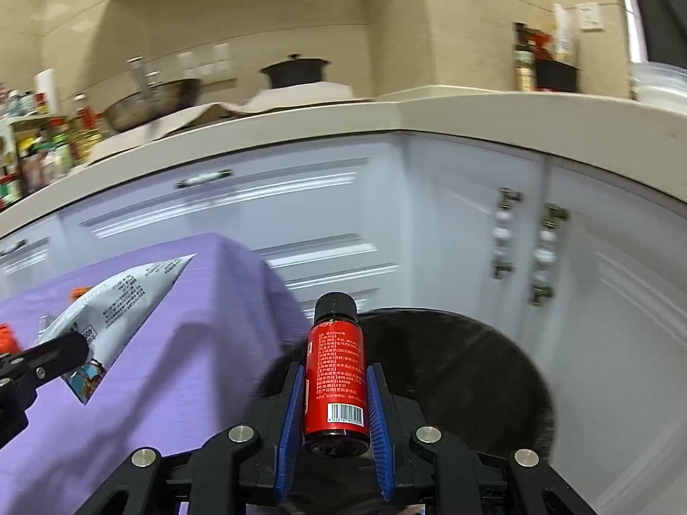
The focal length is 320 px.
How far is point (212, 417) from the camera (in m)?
0.182
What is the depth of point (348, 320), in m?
0.135
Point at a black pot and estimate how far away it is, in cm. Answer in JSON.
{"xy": [296, 70], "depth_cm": 71.3}
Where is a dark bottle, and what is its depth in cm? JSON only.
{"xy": [336, 429], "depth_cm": 9.8}
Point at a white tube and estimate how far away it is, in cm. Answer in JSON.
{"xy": [110, 311], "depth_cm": 15.3}
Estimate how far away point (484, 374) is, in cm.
31.5
